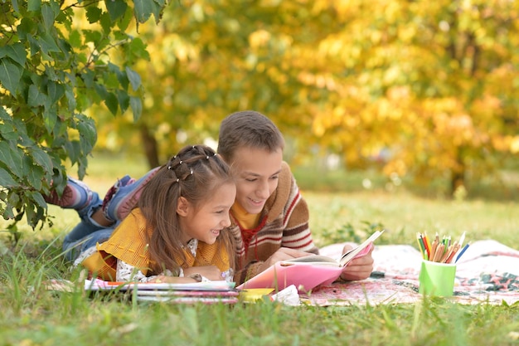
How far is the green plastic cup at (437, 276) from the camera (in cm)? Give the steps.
Edge pixels: (418, 277), (454, 282)
True size ~ 14.5 cm
Apparent size = sqrt((454 - 418)**2 + (282 - 277)**2) = 36 px
Focal length ~ 690 px
Depth = focal length * true size / apparent size = 690 * 14.5 / 36 = 277.9 cm
